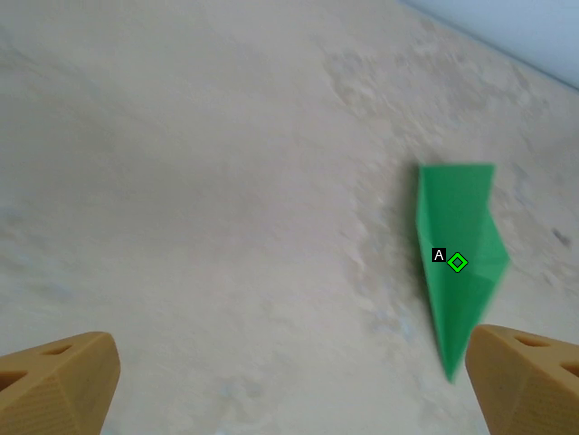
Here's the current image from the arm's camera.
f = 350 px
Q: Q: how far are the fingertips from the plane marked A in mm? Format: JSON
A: {"answer_mm": 270}
